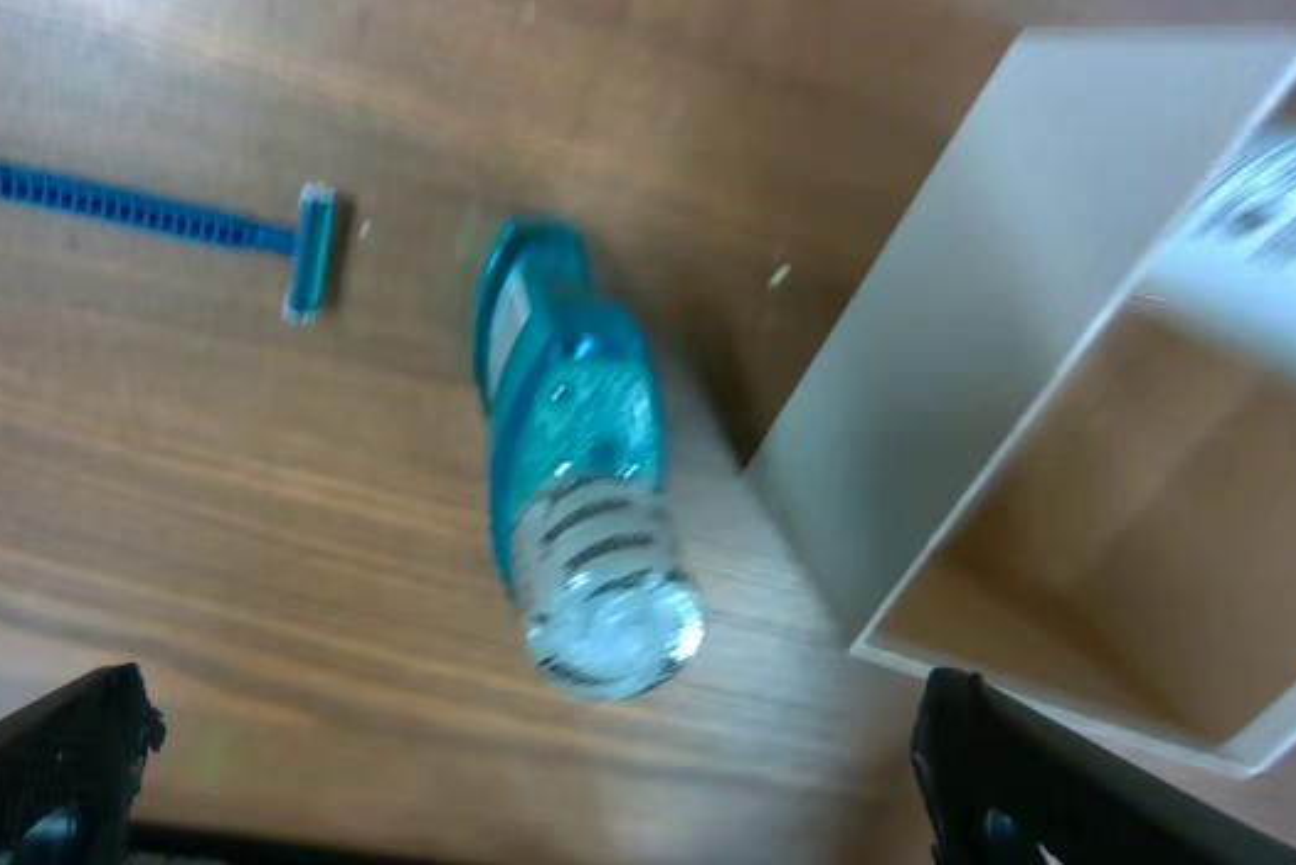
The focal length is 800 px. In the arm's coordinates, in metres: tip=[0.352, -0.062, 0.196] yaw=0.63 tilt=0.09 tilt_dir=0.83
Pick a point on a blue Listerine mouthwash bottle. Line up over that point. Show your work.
Blue Listerine mouthwash bottle: at (570, 388)
Going straight down, the gripper lands at: (497, 400)
Gap right in the image ≈ 0.014 m
Gap up in the image ≈ 0.008 m
Image right, in the arm's axes = (cos(yaw), sin(yaw)) = (cos(0.63), sin(0.63)) = (0.808, 0.589)
Image up, in the arm's axes = (-sin(yaw), cos(yaw)) = (-0.589, 0.808)
Move = gap right · image right + gap up · image up = 0.014 · (0.808, 0.589) + 0.008 · (-0.589, 0.808) = (0.007, 0.015) m
Target = tip + move = (0.352, -0.062) + (0.007, 0.015) = (0.359, -0.047) m
Distance to move = √(0.007² + 0.015²) = 0.017 m
Lined up before moving (within 0.02 m)? 0.017 < 0.02, so yes
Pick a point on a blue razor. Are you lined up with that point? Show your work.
Blue razor: at (1, 178)
Going straight down, the gripper lands at: (497, 400)
Gap right in the image ≈ -0.156 m
Gap up in the image ≈ 0.032 m
Image right, in the arm's axes = (cos(yaw), sin(yaw)) = (cos(0.63), sin(0.63)) = (0.808, 0.589)
Image up, in the arm's axes = (-sin(yaw), cos(yaw)) = (-0.589, 0.808)
Move = gap right · image right + gap up · image up = -0.156 · (0.808, 0.589) + 0.032 · (-0.589, 0.808) = (-0.145, -0.066) m
Target = tip + move = (0.352, -0.062) + (-0.145, -0.066) = (0.207, -0.128) m
Distance to move = √((-0.145)² + (-0.066)²) = 0.159 m
Lined up (within 0.02 m)? 0.159 ≥ 0.02, so no
